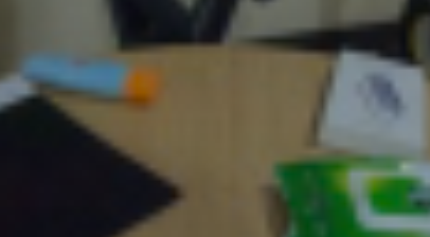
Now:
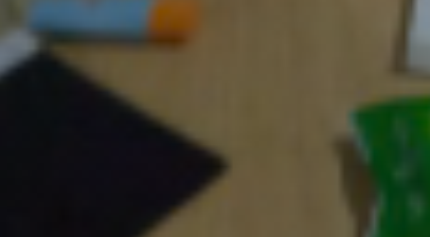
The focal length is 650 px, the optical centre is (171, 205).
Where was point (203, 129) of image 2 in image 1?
[165, 167]
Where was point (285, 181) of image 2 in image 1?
[223, 210]
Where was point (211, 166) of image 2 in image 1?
[169, 193]
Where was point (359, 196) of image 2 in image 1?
[277, 223]
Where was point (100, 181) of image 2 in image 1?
[86, 195]
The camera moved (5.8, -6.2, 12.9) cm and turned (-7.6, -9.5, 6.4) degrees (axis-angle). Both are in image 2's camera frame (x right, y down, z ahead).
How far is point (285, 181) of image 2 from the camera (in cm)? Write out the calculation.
Match in image 1: (223, 210)
Lens distortion: small
Corrected for the turn = (223, 210) rotated by (7.6, 9.5, -6.4) degrees = (330, 110)
Parallax in y = 110 - 181 = -71 px
Pixels from centre = 110 - 205 = -95 px
Depth = (focal length * move down - pixels from centre * move ahead) / parallax = (650 * (-6.2) - (-95) * 12.9) / (-71) = (-4030 - (-1225.5)) / (-71) = -2804.5 / (-71) = 39.5 cm
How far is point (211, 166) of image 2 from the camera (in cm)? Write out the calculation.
Match in image 1: (169, 193)
Lens distortion: small
Corrected for the turn = (169, 193) rotated by (7.6, 9.5, -6.4) degrees = (272, 99)
Parallax in y = 99 - 166 = -67 px
Pixels from centre = 99 - 205 = -106 px
Depth = (focal length * move down - pixels from centre * move ahead) / parallax = (650 * (-6.2) - (-106) * 12.9) / (-67) = (-4030 - (-1367.4)) / (-67) = -2662.6 / (-67) = 39.7 cm
